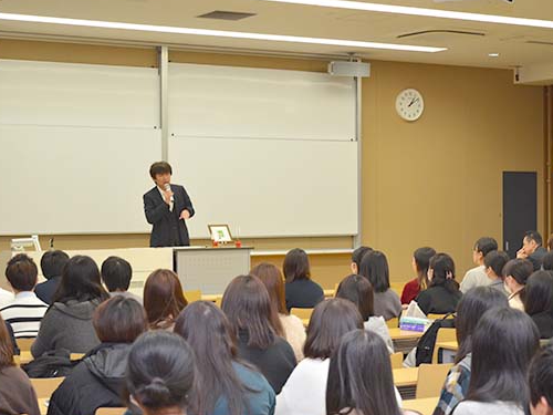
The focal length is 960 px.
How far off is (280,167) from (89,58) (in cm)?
291

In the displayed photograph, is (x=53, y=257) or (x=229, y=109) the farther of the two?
(x=229, y=109)

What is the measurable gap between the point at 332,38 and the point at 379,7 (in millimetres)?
1990

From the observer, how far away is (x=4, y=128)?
1100cm

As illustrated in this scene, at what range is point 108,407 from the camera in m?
3.94

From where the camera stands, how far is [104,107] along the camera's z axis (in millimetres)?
11666

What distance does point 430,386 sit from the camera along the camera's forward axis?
477cm

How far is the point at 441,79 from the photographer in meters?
14.4

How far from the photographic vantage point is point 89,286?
18.6ft

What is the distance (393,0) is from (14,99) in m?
4.55

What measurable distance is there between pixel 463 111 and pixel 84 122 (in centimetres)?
602

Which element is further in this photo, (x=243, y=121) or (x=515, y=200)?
(x=515, y=200)

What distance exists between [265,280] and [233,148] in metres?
7.31

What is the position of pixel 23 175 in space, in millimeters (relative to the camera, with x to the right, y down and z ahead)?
(-2912, -369, 11110)

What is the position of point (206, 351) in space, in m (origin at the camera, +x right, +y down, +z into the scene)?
(-0.24, 0.50, 3.34)

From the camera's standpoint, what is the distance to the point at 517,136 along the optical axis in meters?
15.1

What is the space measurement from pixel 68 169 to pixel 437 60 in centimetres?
557

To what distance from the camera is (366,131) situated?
540 inches

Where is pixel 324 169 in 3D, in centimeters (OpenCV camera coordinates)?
(66, -52, 1322)

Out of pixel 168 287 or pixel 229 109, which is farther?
pixel 229 109

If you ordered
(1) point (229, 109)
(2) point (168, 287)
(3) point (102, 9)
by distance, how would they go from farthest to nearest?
(1) point (229, 109) > (3) point (102, 9) > (2) point (168, 287)

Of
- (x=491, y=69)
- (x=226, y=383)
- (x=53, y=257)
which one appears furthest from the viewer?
(x=491, y=69)

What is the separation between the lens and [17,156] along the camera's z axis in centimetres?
1106
